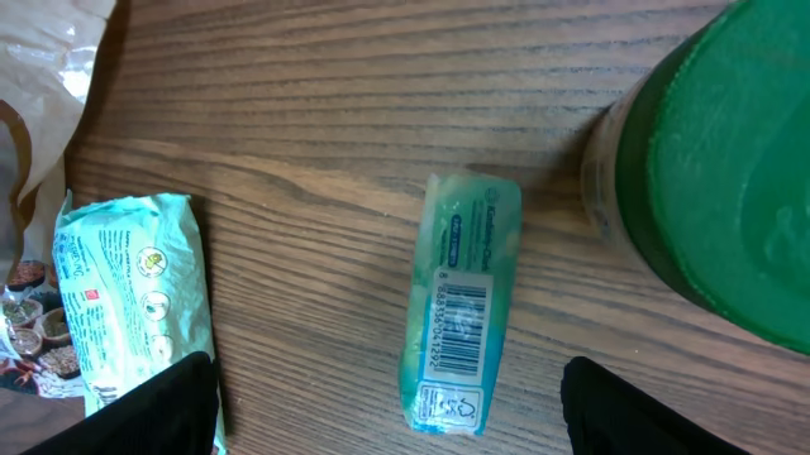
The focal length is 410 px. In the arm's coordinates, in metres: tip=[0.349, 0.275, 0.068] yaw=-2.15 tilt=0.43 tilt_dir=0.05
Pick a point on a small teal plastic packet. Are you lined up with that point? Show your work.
Small teal plastic packet: pixel (462, 305)
Going straight down, the gripper lands at: (421, 342)
Offset right in the picture: about 0.010 m
Offset up in the picture: about 0.012 m
Picture right, in the arm's axes = (cos(yaw), sin(yaw)) = (cos(-2.15), sin(-2.15)) = (-0.547, -0.837)
Picture up, in the arm's axes = (-sin(yaw), cos(yaw)) = (0.837, -0.547)
Move = offset right * picture right + offset up * picture up = 0.010 * (-0.547, -0.837) + 0.012 * (0.837, -0.547) = (0.005, -0.015) m
Target = tip + move = (0.349, 0.275) + (0.005, -0.015) = (0.354, 0.260) m
Length of the move = sqrt(0.005^2 + (-0.015)^2) = 0.016 m
Lined up (within 0.02 m)? 0.016 < 0.02, so yes
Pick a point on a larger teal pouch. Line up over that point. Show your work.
Larger teal pouch: pixel (127, 305)
Going straight down, the gripper lands at: (421, 342)
Offset right in the picture: about -0.140 m
Offset up in the picture: about -0.009 m, ignoring height (the point only appears above the landing spot because of the viewpoint)
Picture right, in the arm's axes = (cos(yaw), sin(yaw)) = (cos(-2.15), sin(-2.15)) = (-0.547, -0.837)
Picture up, in the arm's axes = (-sin(yaw), cos(yaw)) = (0.837, -0.547)
Move = offset right * picture right + offset up * picture up = -0.140 * (-0.547, -0.837) + (-0.009) * (0.837, -0.547) = (0.069, 0.122) m
Target = tip + move = (0.349, 0.275) + (0.069, 0.122) = (0.418, 0.397) m
Length of the move = sqrt(0.069^2 + 0.122^2) = 0.140 m
Already lined up (within 0.02 m)? 0.140 >= 0.02, so no
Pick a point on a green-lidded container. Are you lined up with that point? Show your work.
Green-lidded container: pixel (734, 164)
Going straight down, the gripper lands at: (421, 342)
Offset right in the picture: about 0.058 m
Offset up in the picture: about 0.047 m
Picture right, in the arm's axes = (cos(yaw), sin(yaw)) = (cos(-2.15), sin(-2.15)) = (-0.547, -0.837)
Picture up, in the arm's axes = (-sin(yaw), cos(yaw)) = (0.837, -0.547)
Move = offset right * picture right + offset up * picture up = 0.058 * (-0.547, -0.837) + 0.047 * (0.837, -0.547) = (0.008, -0.074) m
Target = tip + move = (0.349, 0.275) + (0.008, -0.074) = (0.357, 0.201) m
Length of the move = sqrt(0.008^2 + (-0.074)^2) = 0.074 m
Lined up (within 0.02 m)? 0.074 >= 0.02, so no
